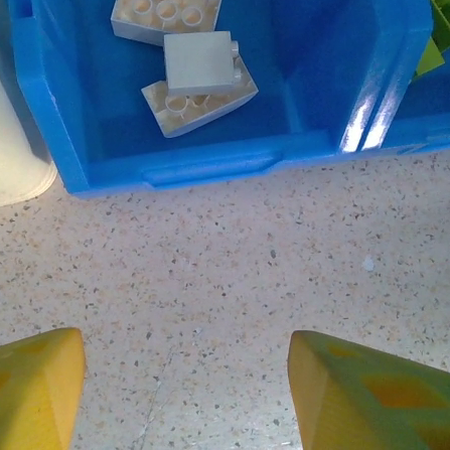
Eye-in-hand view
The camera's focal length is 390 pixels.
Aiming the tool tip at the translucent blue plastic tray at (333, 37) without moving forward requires 6.9 cm right and 6.1 cm up.
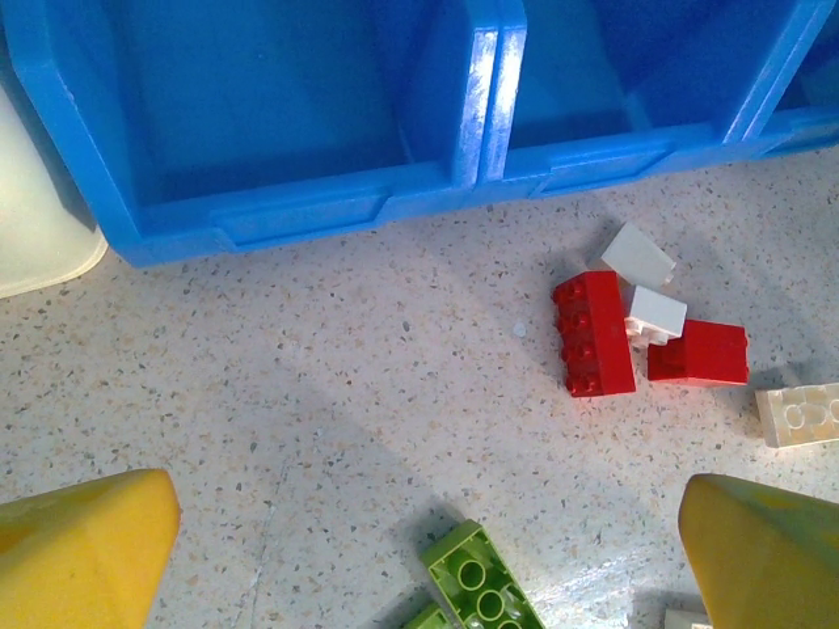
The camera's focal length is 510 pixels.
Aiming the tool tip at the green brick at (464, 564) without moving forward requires 1.7 cm right and 13.0 cm down.
